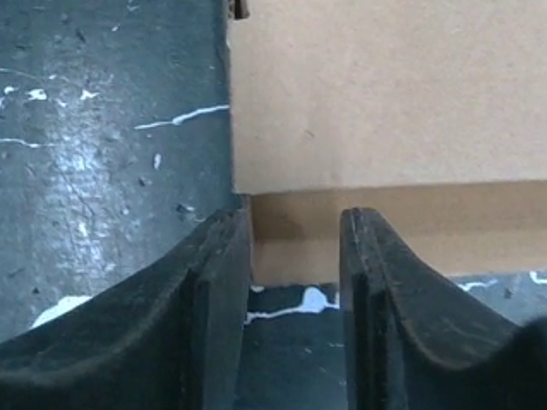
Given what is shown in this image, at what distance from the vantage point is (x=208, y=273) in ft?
0.344

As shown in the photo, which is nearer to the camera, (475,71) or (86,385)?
(86,385)

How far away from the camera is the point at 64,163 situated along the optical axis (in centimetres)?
18.5

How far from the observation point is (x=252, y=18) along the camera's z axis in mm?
156

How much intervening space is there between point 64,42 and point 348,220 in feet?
0.320

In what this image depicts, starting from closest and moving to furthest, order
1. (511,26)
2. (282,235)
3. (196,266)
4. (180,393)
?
(180,393)
(196,266)
(511,26)
(282,235)

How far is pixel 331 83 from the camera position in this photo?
158 mm

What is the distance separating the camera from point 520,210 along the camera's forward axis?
17.7 centimetres

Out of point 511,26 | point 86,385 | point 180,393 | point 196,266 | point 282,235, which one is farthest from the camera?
point 282,235

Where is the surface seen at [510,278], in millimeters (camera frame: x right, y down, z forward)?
(68, 21, 191)

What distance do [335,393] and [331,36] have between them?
99 mm

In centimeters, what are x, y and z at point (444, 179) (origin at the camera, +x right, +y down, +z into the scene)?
(4.2, -0.6, 16.1)

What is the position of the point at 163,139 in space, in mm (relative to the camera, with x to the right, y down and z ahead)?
(-29, -18, 186)

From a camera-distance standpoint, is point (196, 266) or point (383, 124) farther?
point (383, 124)

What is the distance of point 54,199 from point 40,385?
0.147 meters

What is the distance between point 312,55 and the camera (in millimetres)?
157

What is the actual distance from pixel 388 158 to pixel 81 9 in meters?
0.092

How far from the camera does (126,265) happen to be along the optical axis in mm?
188

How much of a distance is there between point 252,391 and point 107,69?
97mm

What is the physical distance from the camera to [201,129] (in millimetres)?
186

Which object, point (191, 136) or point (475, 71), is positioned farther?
point (191, 136)

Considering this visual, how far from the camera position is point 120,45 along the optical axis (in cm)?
18.3

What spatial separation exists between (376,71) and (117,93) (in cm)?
7.2
